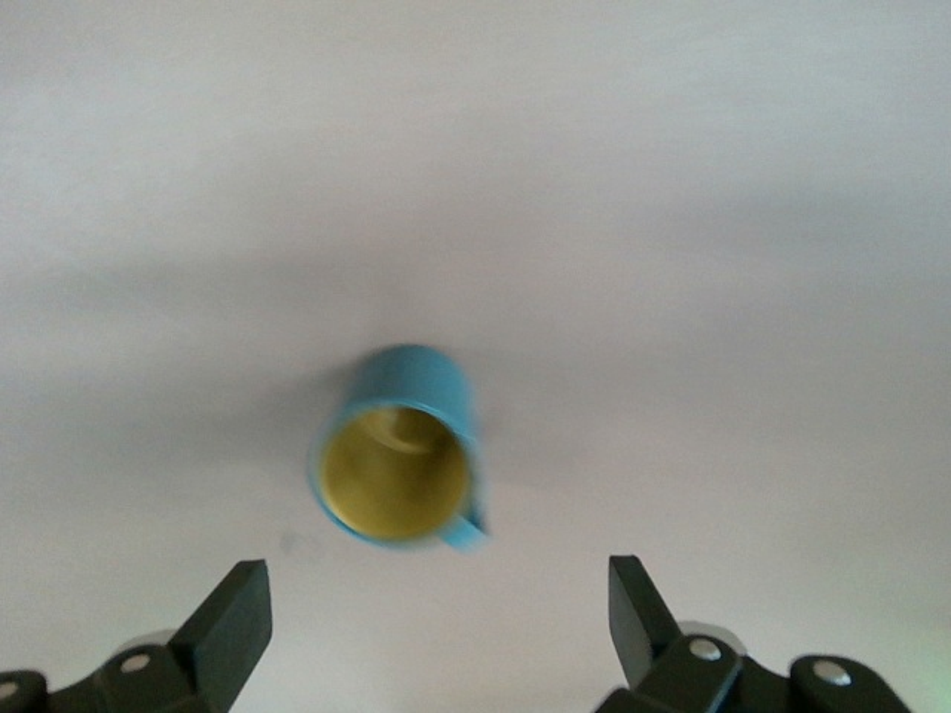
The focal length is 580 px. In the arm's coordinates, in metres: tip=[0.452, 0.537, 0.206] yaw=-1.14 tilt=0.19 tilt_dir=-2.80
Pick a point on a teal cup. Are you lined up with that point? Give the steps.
Teal cup: at (394, 474)
Where the gripper would land: (463, 351)
Error right in the picture ≈ -0.042 m
Error up in the picture ≈ -0.067 m
Picture right, in the arm's axes = (cos(yaw), sin(yaw)) = (cos(-1.14), sin(-1.14)) = (0.418, -0.909)
Picture up, in the arm's axes = (-sin(yaw), cos(yaw)) = (0.909, 0.418)
Move = error right · picture right + error up · picture up = -0.042 · (0.418, -0.909) + (-0.067) · (0.909, 0.418) = (-0.078, 0.010) m
Goal = tip + move = (0.452, 0.537) + (-0.078, 0.010) = (0.374, 0.547) m
Length of the move = √((-0.078)² + 0.010²) = 0.079 m
Lined up (within 0.02 m)? 0.079 ≥ 0.02, so no
